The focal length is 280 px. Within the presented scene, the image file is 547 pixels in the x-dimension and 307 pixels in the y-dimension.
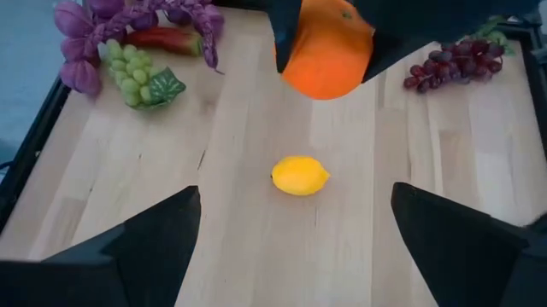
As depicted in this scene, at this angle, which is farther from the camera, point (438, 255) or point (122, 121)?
point (122, 121)

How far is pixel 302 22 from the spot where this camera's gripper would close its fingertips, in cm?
13.8

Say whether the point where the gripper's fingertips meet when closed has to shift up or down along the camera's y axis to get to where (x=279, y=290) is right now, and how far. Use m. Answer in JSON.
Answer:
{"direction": "down", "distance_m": 0.144}

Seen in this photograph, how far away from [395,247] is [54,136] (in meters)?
0.497

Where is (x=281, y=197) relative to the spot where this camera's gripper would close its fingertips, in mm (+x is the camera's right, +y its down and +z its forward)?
(1, 39, 258)

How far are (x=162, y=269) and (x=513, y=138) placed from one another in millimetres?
505

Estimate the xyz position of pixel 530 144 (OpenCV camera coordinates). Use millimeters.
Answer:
(374, -13, 396)

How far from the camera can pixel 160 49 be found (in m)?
0.454

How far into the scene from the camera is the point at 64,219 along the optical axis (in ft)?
1.165

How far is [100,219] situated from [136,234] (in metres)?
0.353

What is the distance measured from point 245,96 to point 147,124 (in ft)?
0.496

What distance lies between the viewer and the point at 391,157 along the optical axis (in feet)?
1.277

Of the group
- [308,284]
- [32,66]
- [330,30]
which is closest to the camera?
[330,30]

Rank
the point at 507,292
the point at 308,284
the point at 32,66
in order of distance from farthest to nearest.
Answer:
the point at 32,66, the point at 308,284, the point at 507,292

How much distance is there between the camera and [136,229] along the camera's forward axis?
0.222 ft

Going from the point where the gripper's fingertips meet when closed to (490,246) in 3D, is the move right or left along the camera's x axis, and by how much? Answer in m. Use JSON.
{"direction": "right", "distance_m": 0.041}

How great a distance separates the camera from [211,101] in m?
0.421

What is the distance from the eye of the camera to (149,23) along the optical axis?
1.438 ft

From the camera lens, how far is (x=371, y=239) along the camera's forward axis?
13.71 inches

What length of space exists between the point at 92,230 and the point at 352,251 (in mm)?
331

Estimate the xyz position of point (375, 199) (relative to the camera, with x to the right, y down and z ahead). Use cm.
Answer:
(13.7, 6.1, 36.6)

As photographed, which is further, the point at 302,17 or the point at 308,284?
the point at 308,284

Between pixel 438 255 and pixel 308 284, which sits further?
pixel 308 284

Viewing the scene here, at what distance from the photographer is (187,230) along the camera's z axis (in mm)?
90

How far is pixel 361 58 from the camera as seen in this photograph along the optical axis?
0.194m

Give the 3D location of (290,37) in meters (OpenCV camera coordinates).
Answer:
(0.012, -0.079, 0.188)

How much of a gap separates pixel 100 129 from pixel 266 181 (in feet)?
0.843
